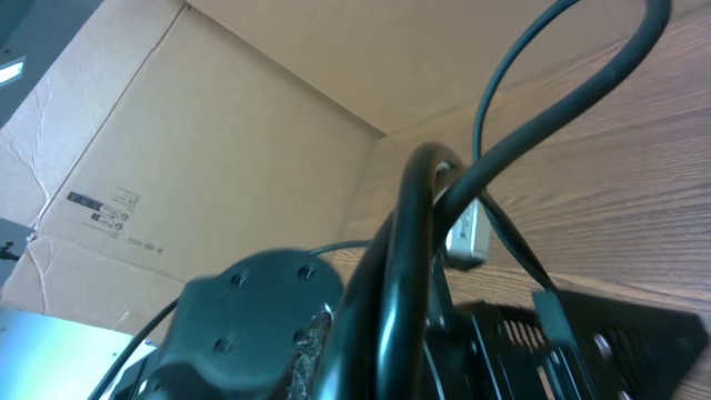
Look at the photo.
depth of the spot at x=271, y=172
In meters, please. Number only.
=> 1.029
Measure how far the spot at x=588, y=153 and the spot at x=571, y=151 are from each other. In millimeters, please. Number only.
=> 27
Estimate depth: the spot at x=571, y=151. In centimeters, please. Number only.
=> 53.5
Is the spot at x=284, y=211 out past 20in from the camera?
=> Yes.
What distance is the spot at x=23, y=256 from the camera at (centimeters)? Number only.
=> 77.9
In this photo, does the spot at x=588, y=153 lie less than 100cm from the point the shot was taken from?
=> Yes.
